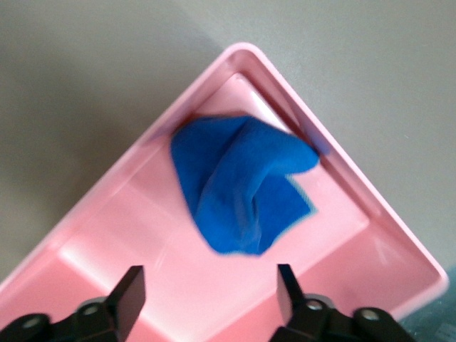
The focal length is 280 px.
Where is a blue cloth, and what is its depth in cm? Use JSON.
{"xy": [235, 163], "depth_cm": 23.5}
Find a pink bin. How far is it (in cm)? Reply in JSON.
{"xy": [353, 254], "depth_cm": 29.4}
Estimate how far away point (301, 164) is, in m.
0.246
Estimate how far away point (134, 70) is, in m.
0.261
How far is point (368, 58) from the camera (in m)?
0.254
